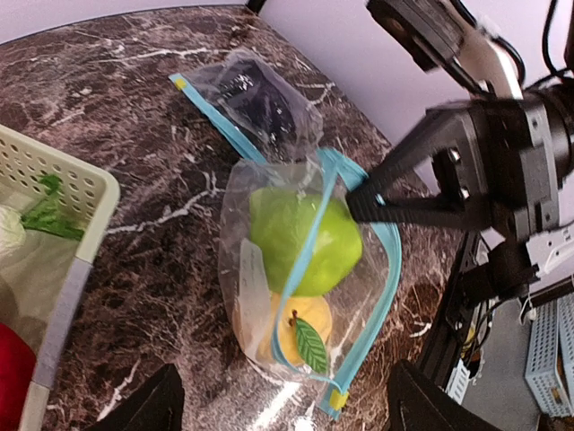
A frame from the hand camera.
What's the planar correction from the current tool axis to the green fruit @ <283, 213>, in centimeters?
0.1 cm to the left, 2.1 cm up.
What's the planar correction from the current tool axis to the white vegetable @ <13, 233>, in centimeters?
20.8 cm to the left, 0.4 cm up.
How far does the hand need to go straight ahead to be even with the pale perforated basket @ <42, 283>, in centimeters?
9.5 cm.
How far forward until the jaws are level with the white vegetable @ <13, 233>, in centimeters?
9.0 cm.
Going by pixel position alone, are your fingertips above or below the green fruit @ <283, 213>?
Below.
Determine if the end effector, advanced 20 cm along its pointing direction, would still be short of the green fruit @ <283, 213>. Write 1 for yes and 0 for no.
0
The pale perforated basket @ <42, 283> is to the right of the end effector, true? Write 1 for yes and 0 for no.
0
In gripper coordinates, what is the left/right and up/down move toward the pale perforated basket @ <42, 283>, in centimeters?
19.9 cm to the left, 4.4 cm down.
